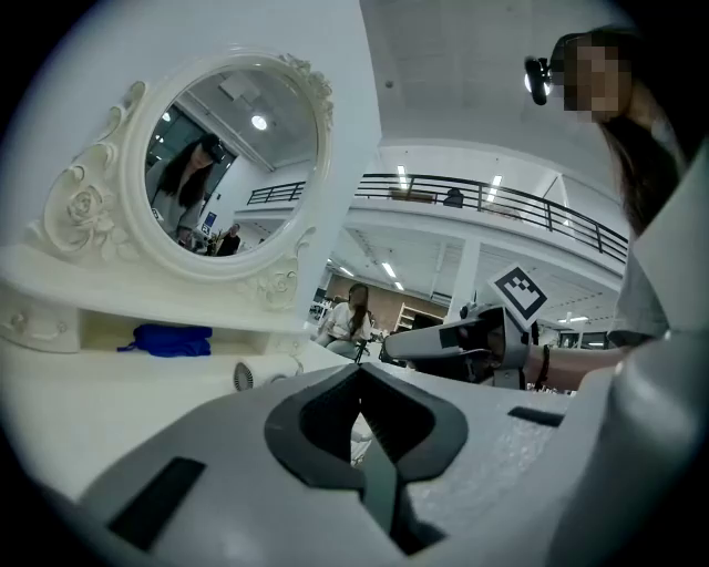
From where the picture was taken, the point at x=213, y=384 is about 0.205m away.
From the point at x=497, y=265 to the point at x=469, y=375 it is 3.481m.
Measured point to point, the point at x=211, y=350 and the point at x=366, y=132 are 1.075m apart.
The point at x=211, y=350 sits 0.287m from the camera.
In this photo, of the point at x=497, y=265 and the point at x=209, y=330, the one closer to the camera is the point at x=209, y=330.
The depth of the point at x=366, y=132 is 0.692m.
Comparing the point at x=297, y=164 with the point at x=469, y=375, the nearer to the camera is the point at x=469, y=375.
